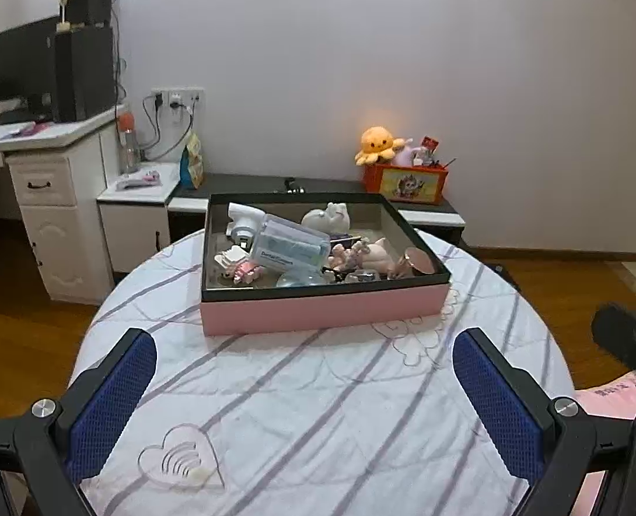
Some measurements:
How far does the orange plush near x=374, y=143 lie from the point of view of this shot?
Roughly 1392 millimetres
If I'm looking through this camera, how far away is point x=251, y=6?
Roughly 1187 millimetres
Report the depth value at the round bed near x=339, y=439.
Roughly 277 millimetres
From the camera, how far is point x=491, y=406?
Roughly 86 millimetres
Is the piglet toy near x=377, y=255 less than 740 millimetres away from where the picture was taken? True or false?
True
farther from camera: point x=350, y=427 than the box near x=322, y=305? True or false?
False
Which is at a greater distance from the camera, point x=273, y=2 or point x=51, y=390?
Point x=273, y=2
